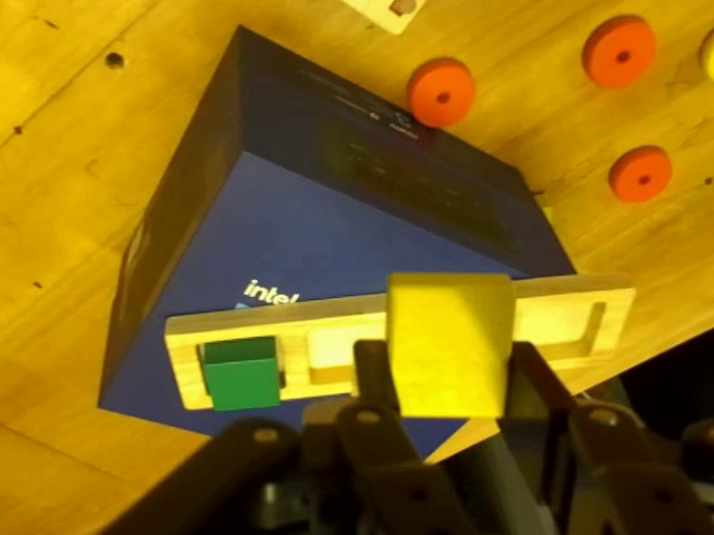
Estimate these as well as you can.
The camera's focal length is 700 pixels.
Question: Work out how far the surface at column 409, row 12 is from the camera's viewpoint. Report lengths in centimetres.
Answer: 35.7

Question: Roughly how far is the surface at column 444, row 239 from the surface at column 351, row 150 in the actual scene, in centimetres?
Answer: 5.9

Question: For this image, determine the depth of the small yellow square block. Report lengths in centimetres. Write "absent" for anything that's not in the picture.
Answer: 16.2

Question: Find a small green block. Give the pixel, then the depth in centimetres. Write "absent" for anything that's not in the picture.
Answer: column 244, row 374, 31.0 cm

